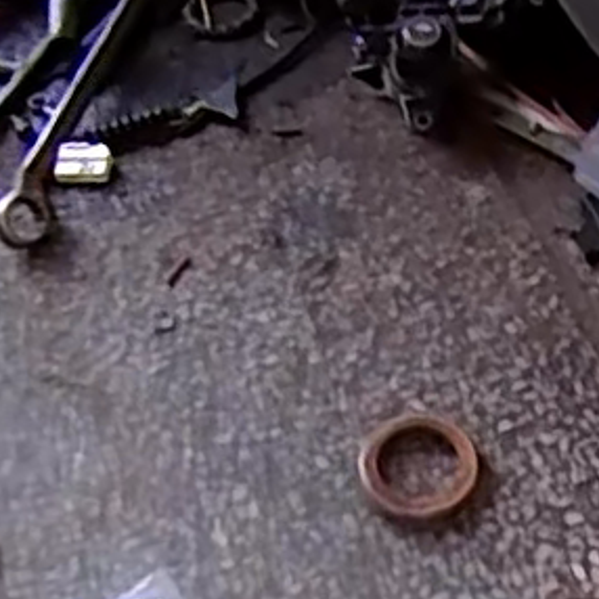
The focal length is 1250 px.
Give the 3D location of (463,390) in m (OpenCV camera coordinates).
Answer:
(0.068, 0.037, 0.522)

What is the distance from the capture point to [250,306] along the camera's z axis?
1.841ft

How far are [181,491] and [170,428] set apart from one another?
0.099 feet

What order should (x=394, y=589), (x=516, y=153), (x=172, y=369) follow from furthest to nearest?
(x=516, y=153) → (x=172, y=369) → (x=394, y=589)

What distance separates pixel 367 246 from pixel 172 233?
92mm

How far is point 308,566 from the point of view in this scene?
47.7 cm

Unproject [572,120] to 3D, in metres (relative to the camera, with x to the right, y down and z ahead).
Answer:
(0.140, -0.092, 0.631)

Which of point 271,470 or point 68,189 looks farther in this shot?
point 68,189

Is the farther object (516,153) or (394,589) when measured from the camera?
(516,153)

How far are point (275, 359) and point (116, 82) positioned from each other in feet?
0.67

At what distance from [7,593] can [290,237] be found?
19.9 cm

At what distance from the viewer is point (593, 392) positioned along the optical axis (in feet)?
1.70

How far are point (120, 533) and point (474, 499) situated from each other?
13.5 cm

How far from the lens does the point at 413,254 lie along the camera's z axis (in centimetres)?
57.2

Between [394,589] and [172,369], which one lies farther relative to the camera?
[172,369]

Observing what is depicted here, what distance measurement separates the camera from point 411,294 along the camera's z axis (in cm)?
55.8

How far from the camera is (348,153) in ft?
2.04

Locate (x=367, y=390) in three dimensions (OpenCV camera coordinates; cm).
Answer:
(2.9, 3.7, 52.6)

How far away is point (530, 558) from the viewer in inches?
18.59

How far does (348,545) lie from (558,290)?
0.15 metres

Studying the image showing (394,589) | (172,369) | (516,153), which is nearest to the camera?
(394,589)

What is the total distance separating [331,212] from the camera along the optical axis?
596mm

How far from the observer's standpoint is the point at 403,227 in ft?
1.92
